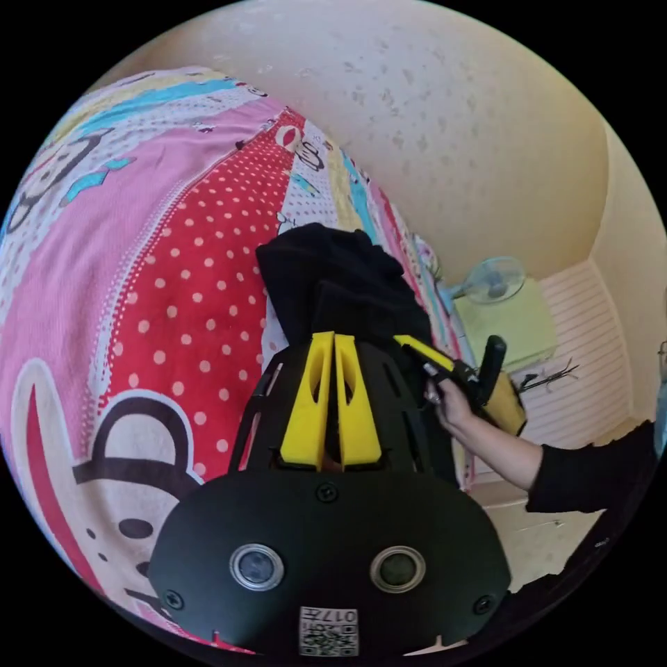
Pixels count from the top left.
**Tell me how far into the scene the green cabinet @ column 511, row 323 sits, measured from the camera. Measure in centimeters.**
Approx. 171.5 centimeters.

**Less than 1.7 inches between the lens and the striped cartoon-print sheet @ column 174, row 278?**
No.

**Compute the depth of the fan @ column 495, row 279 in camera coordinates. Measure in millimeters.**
Approx. 1055 millimeters.

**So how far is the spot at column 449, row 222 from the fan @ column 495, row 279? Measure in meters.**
Approx. 0.541 meters.

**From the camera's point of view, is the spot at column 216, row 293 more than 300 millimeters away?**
No.

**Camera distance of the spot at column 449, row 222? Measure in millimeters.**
Approx. 1174 millimeters.

